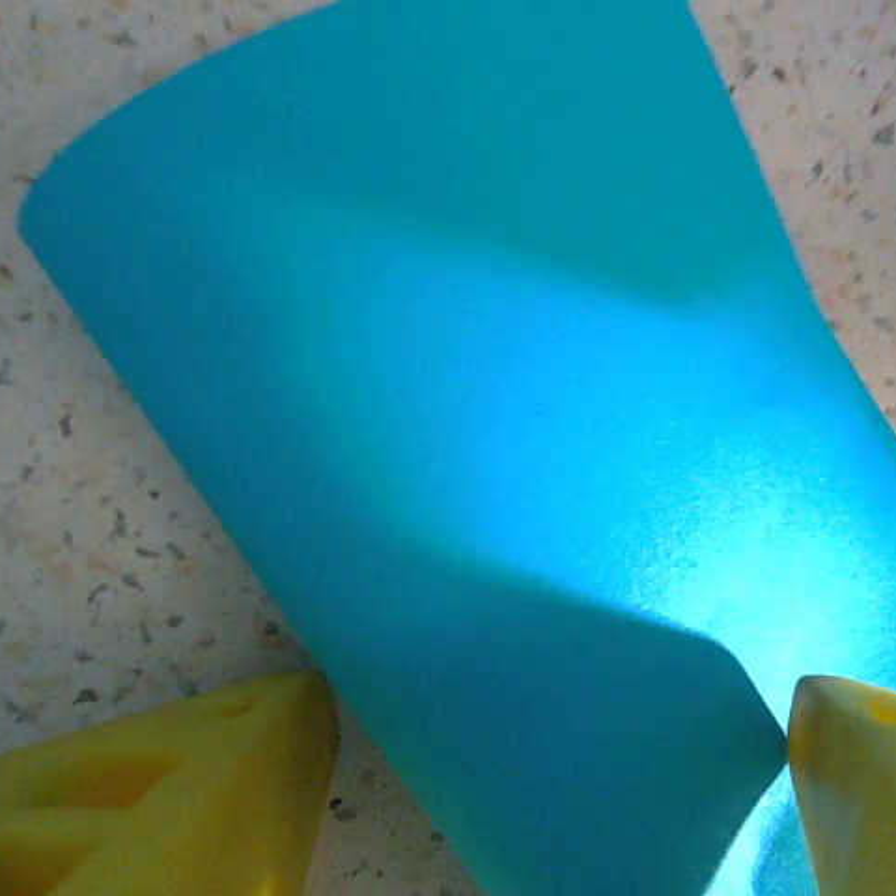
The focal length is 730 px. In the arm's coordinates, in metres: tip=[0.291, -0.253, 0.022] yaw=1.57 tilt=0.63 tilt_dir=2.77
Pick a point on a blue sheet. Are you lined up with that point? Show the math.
Blue sheet: pixel (435, 271)
Where the gripper would land if lowered straight down: (559, 712)
Gap right in the picture ≈ -0.017 m
Gap up in the picture ≈ 0.057 m
Picture right, in the arm's axes = (cos(yaw), sin(yaw)) = (cos(1.57), sin(1.57)) = (0.001, 1.000)
Picture up, in the arm's axes = (-sin(yaw), cos(yaw)) = (-1.000, 0.001)
Move = gap right × picture right + gap up × picture up = -0.017 × (0.001, 1.000) + 0.057 × (-1.000, 0.001) = (-0.057, -0.017) m
Goal = tip + move = (0.291, -0.253) + (-0.057, -0.017) = (0.234, -0.270) m
Length of the move = √((-0.057)² + (-0.017)²) = 0.059 m
Lined up (within 0.02 m)? 0.059 ≥ 0.02, so no
